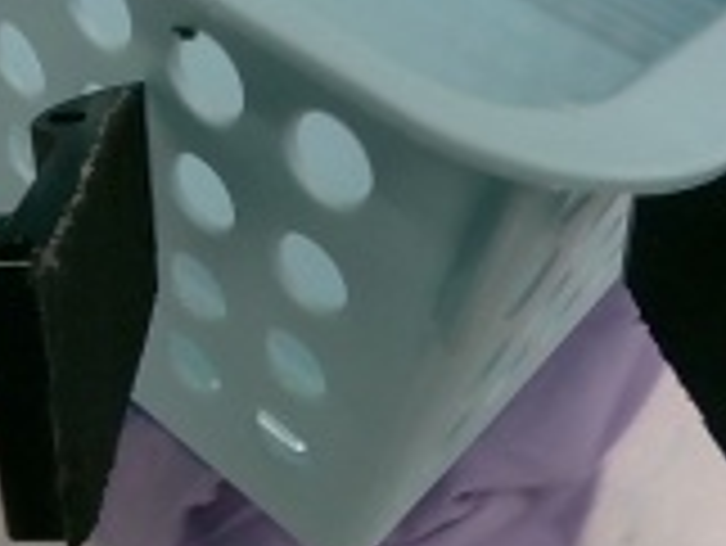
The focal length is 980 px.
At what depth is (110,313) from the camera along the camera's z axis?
0.299ft

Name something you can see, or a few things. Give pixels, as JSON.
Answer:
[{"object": "purple cloth", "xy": [421, 521]}]

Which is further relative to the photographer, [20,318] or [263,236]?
[263,236]

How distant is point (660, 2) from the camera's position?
0.879ft

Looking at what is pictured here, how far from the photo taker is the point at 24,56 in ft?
0.405

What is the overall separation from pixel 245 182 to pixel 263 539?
0.339 ft

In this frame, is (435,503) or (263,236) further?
(435,503)

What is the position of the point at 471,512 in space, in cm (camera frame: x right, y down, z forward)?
(2.1, 4.7, 19.8)

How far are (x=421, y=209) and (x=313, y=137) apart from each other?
0.013 meters

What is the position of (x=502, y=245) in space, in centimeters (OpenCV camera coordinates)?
(1.3, -0.3, 9.1)

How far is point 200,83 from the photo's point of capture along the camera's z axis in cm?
9.9

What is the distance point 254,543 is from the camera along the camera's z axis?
18.7 cm

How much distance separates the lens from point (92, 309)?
0.282 ft

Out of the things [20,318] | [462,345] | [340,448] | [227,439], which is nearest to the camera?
[20,318]

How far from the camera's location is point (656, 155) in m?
0.082

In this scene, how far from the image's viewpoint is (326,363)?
0.112 meters

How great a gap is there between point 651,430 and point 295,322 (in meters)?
0.133

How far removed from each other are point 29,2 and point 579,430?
14.9 centimetres
